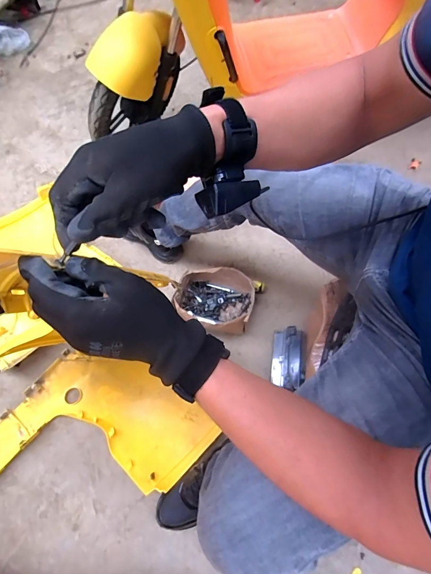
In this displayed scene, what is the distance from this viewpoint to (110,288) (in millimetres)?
261

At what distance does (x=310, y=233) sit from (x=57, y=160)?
1.030 meters

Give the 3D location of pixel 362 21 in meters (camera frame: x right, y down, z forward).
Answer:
(0.430, -0.772, 0.925)

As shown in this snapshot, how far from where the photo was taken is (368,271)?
441mm

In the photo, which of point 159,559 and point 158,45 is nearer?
point 159,559

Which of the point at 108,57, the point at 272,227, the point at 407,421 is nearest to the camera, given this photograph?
the point at 407,421

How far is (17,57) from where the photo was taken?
1.455 m

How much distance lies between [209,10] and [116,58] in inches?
10.50

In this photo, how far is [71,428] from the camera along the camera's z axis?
749 mm

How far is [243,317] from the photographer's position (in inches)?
30.70

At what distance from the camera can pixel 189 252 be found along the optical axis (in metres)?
0.967

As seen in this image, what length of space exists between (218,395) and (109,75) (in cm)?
88.4

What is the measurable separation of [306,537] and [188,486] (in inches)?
17.31

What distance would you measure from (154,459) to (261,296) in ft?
1.681

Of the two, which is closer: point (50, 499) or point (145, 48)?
point (50, 499)

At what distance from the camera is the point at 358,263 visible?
1.611 feet

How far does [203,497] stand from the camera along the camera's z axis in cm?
30.7

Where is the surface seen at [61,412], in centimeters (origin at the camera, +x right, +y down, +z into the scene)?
(-38.6, 31.6, 74.9)

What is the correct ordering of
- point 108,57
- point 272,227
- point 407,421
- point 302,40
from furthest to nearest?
point 302,40 → point 108,57 → point 272,227 → point 407,421

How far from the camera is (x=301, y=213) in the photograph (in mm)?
545

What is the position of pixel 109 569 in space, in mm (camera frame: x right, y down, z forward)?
(-220, 593, 610)

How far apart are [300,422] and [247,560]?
0.129 metres

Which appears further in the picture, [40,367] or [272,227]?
[40,367]
